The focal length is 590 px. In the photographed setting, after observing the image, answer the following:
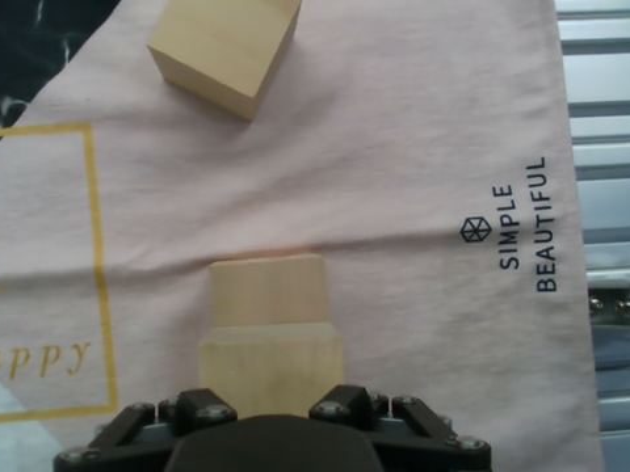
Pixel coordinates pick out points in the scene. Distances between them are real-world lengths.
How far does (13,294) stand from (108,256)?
0.192 feet

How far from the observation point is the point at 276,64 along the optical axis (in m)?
0.335

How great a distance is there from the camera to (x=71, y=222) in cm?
34.6

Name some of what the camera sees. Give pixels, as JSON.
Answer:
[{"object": "top block", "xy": [272, 374]}]

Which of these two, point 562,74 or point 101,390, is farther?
point 562,74

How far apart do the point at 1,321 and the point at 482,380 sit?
290 mm

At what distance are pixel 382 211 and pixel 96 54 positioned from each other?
19.6cm

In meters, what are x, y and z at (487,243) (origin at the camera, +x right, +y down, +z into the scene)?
(0.105, 0.004, 0.370)

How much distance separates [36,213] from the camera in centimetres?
34.4

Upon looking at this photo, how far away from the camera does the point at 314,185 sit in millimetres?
361

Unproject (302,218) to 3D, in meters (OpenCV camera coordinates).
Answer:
(-0.008, -0.011, 0.360)

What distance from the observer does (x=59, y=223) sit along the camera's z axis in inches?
13.60

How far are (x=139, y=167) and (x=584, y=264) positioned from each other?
276 millimetres

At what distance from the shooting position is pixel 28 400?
13.45 inches

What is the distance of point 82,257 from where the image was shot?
34.6cm

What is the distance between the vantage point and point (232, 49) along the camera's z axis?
300 mm

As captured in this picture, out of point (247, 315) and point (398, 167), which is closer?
point (247, 315)

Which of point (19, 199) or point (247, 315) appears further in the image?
point (19, 199)
